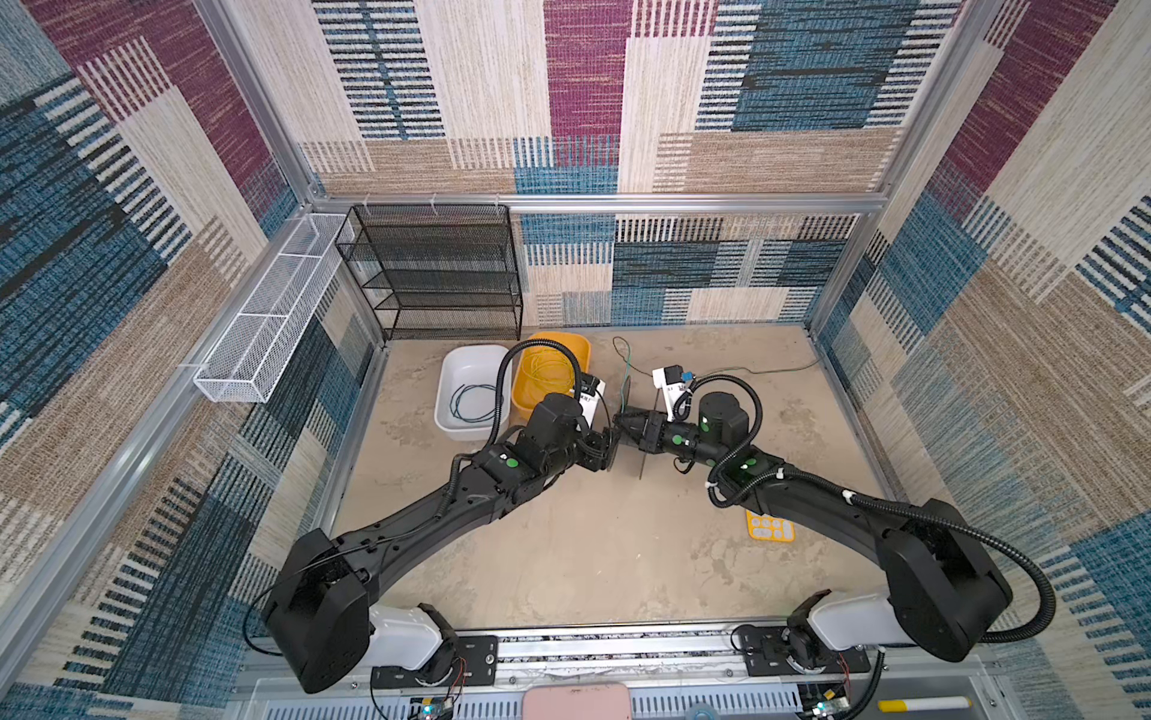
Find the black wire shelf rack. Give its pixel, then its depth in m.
(430, 270), 1.123 m
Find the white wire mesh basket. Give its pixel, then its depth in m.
(246, 362), 0.716 m
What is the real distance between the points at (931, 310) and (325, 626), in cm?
106.6
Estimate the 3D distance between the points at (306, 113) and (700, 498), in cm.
105.3
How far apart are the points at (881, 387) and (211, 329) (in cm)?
128.4
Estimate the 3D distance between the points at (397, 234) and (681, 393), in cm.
74.6
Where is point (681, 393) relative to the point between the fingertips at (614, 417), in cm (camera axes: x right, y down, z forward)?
10.6, -4.6, -5.7
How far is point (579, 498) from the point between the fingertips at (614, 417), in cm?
23.2
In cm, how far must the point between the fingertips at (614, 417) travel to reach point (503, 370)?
24.7
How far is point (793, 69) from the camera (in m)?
0.804
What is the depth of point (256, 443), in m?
0.793
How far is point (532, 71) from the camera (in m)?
0.790
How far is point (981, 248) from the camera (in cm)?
75.3
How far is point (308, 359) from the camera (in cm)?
94.7
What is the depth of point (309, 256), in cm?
89.7
